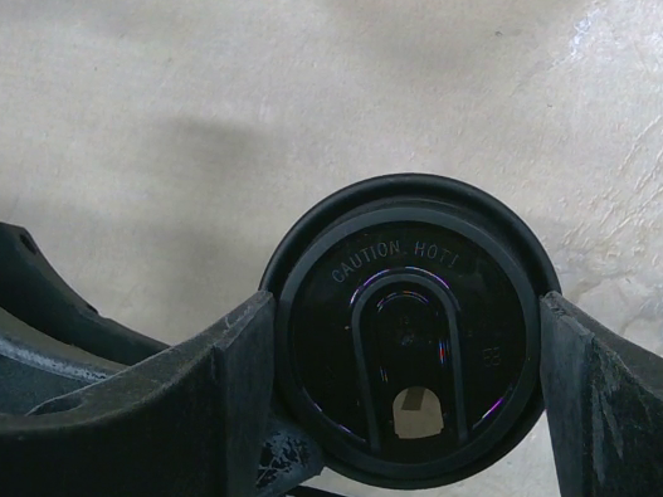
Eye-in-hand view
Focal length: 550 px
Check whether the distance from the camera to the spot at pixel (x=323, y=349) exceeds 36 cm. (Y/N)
N
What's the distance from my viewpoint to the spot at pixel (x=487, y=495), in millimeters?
248 mm
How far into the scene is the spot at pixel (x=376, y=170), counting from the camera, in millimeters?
249 mm
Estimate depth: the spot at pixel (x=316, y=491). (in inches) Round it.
11 in
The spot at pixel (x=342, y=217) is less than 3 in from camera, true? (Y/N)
N
